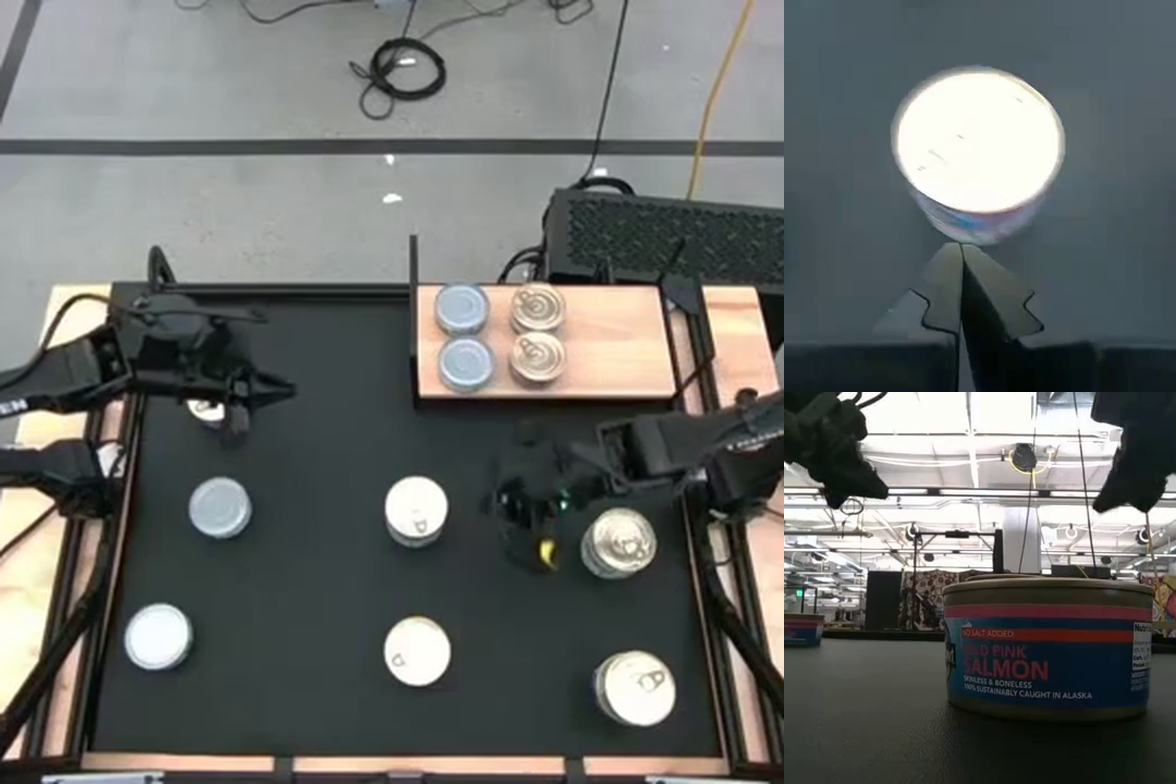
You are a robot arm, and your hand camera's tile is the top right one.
[request] If you stretched a string from the bright-topped tin @ (980,149) straight to point (973,200), how long would it be? Reply in plain English.
[reply] A straight line from the bright-topped tin @ (980,149) to point (973,200) would be 3 centimeters long.
[request] i need the depth for the bright-topped tin @ (980,149)
Reply in plain English.
[reply] The bright-topped tin @ (980,149) lies at roughly 20 centimeters from the camera.
[request] Is point (850,287) out past 50 centimeters from the camera? Write 1 for yes and 0 for no.
[reply] 0
[request] Of point (973,200) and point (1105,99), which lies nearer to the camera? Reply in plain English.
[reply] Of point (973,200) and point (1105,99), the one in front from the camera's view is point (973,200).
[request] Point (1059,331) is it farther from camera than point (1152,111)? Write 1 for yes and 0 for no.
[reply] 0
